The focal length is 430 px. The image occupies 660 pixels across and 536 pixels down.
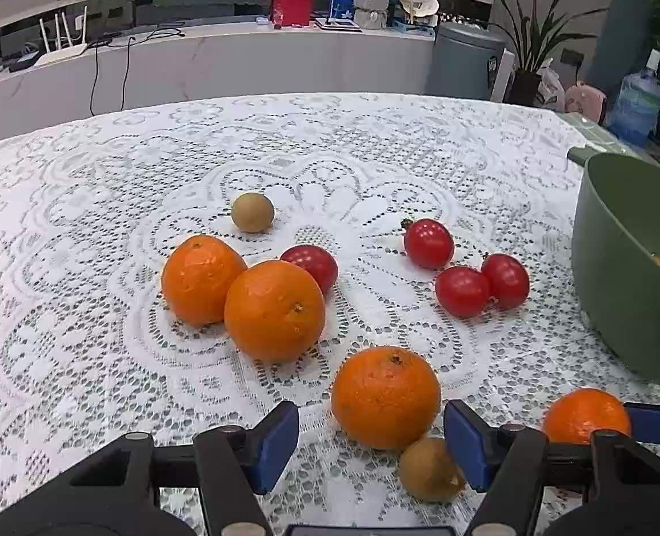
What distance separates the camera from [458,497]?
15.5 centimetres

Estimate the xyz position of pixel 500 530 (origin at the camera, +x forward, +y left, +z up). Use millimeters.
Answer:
(56, -27, -43)

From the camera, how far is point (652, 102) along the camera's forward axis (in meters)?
1.706

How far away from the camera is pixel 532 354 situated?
0.218 m

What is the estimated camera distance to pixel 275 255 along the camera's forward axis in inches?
10.34

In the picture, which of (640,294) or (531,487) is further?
(640,294)

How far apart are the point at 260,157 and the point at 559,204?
273 mm

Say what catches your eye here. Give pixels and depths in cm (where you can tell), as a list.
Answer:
- brown kiwi (428, 470): 14.5 cm
- lace tablecloth (54, 270)
- bowl (654, 316): 16.6 cm

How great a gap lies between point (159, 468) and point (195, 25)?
175.4 centimetres

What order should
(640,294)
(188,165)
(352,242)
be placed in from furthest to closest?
(188,165)
(352,242)
(640,294)

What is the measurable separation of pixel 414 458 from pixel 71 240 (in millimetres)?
263

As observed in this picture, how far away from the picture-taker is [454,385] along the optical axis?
19.9 centimetres

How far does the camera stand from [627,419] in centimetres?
14.8

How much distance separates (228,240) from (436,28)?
147.4cm

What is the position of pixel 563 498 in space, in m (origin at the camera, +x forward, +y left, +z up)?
(0.152, -0.105, -0.103)

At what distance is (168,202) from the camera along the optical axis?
0.302m

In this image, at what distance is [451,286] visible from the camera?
0.743 ft

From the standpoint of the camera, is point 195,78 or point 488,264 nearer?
point 488,264
